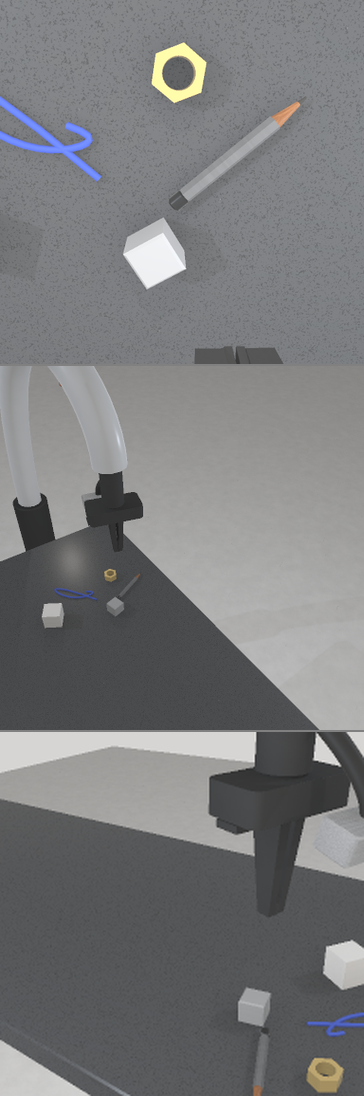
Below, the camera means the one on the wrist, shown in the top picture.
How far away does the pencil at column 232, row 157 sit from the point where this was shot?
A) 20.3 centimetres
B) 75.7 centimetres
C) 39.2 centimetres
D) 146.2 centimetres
A)
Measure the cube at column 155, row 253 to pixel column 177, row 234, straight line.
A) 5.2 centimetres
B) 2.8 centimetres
B)
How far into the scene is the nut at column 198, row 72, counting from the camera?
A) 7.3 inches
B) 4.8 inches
A)
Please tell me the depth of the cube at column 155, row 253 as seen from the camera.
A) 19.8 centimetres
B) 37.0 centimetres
A)
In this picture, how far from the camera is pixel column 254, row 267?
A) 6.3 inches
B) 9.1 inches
B)
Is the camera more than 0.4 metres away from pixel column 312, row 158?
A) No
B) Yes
A)
